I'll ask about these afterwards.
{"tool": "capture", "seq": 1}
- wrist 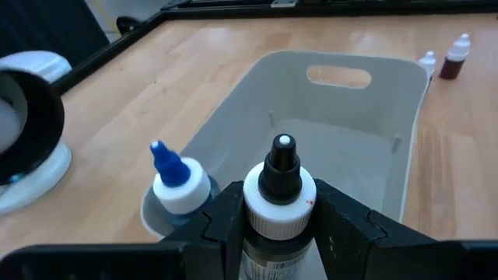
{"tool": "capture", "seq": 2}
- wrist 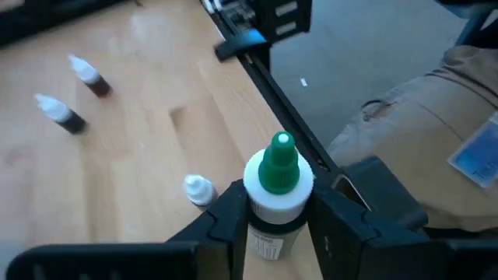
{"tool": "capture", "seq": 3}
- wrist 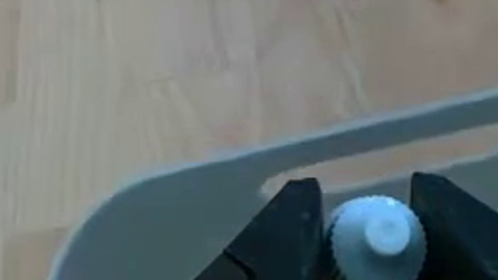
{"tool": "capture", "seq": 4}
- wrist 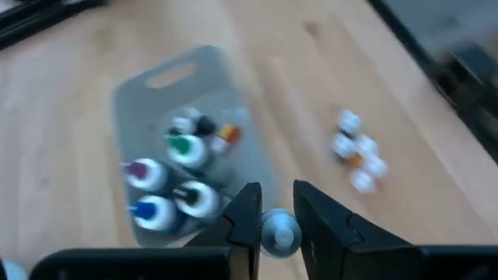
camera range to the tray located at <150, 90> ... 0.31 m
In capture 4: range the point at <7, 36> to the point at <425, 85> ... 0.70 m
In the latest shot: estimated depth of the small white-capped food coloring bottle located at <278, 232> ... 0.09 m
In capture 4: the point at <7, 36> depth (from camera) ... 0.50 m
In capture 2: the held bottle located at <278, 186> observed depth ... 0.09 m
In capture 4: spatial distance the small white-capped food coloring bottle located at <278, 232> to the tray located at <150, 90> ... 0.27 m
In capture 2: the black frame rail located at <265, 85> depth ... 0.26 m
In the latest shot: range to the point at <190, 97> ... 0.34 m
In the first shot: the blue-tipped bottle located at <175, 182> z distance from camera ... 0.13 m
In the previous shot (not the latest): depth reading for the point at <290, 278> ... 0.07 m
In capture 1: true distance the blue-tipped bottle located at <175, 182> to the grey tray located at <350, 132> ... 0.20 m
